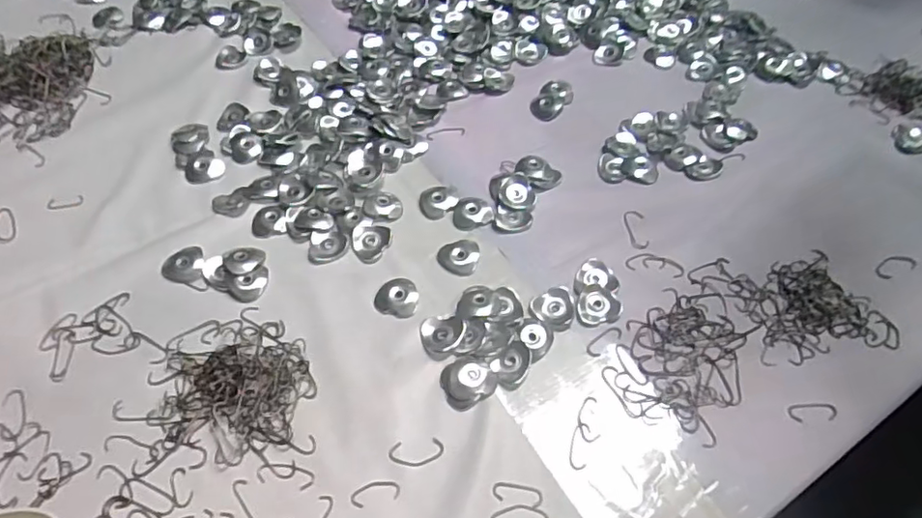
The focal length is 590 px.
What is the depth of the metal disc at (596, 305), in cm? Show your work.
Edge pixels: (576, 306), (621, 306)
True span ~ 3.7 cm
Span in the image = 621 - 576 = 45 px
Depth = focal length * true span / span in the image = 590 * 3.7 / 45 = 48.5 cm
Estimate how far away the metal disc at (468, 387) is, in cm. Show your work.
Edge pixels: (447, 401), (493, 372)
True span ~ 4.2 cm
Span in the image = sqrt((493 - 447)**2 + (401 - 372)**2) = 54 px
Depth = focal length * true span / span in the image = 590 * 4.2 / 54 = 45.9 cm
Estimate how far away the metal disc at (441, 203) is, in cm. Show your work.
Edge pixels: (418, 201), (459, 201)
True span ~ 3.8 cm
Span in the image = 459 - 418 = 41 px
Depth = focal length * true span / span in the image = 590 * 3.8 / 41 = 54.7 cm
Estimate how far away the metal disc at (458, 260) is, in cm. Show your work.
Edge pixels: (436, 257), (479, 257)
True span ~ 3.8 cm
Span in the image = 479 - 436 = 43 px
Depth = focal length * true span / span in the image = 590 * 3.8 / 43 = 52.1 cm
